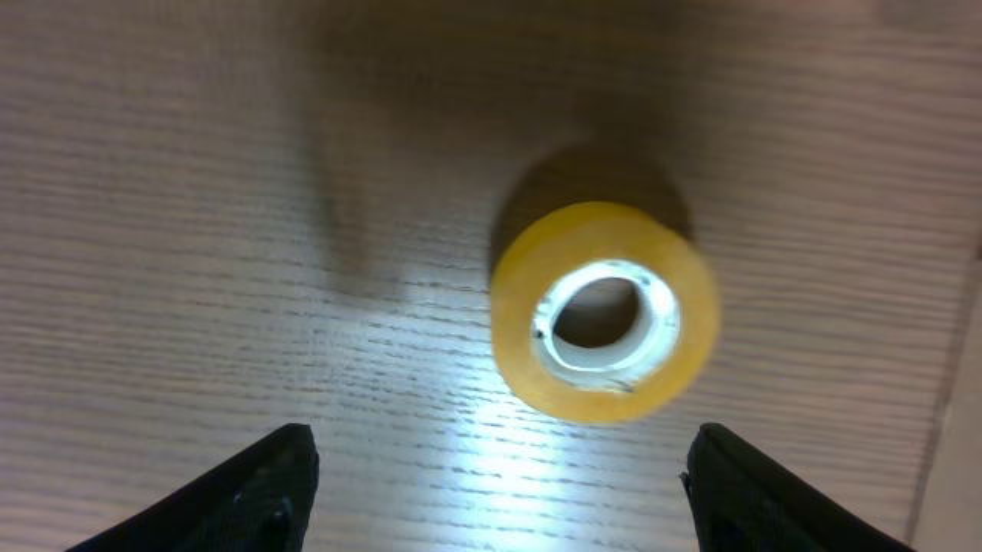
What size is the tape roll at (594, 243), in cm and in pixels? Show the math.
Physical size ≈ 5.6 cm
Opposite edges: (491, 312), (718, 312)
Apparent size = 718 - 491 = 227 px
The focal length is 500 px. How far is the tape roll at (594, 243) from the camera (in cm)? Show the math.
Distance = focal length · physical size / apparent size = 500 · 5.6 / 227 = 12.3 cm
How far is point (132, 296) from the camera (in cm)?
13.3
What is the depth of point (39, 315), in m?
0.13
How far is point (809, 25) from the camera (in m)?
0.12
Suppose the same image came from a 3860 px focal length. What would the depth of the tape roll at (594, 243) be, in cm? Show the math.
Distance = focal length · physical size / apparent size = 3860 · 5.6 / 227 = 95.2 cm
